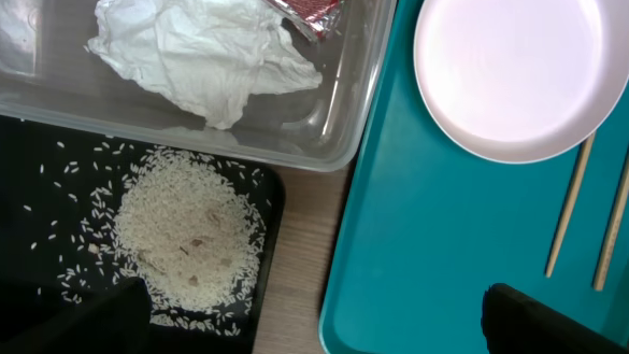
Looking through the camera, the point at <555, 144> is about 304mm away.
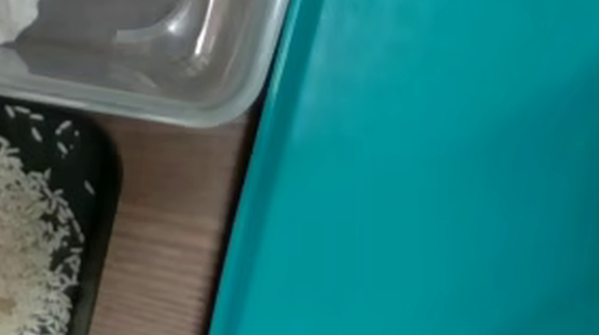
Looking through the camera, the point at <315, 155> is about 322mm away.
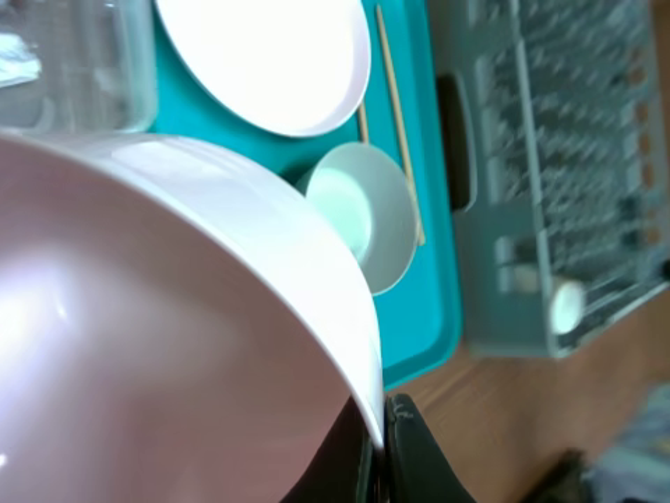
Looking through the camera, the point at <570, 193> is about 656mm away.
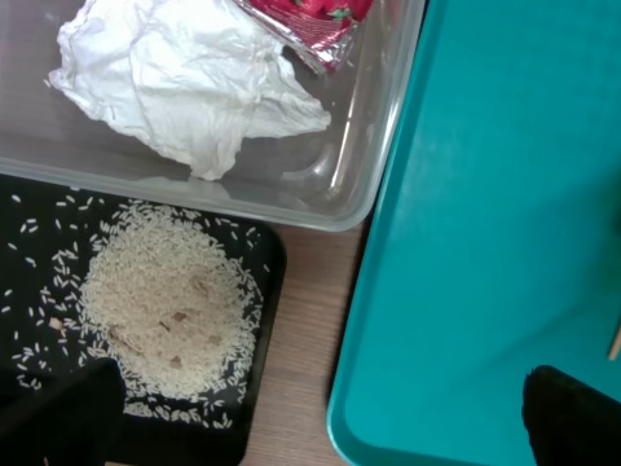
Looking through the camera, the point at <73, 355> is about 319mm away.
